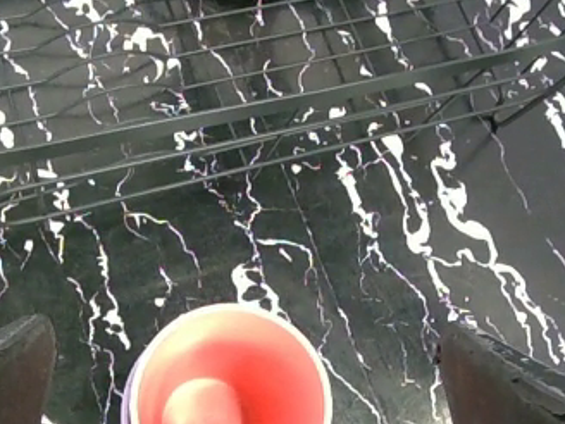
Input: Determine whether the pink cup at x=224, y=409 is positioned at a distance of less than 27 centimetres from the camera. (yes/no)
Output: No
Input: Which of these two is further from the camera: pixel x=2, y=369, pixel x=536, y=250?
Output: pixel x=536, y=250
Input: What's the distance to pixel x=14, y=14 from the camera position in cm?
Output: 47.2
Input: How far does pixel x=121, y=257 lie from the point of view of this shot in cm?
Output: 42.9
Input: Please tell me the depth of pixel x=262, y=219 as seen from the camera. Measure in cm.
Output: 46.1
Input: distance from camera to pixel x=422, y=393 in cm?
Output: 44.5
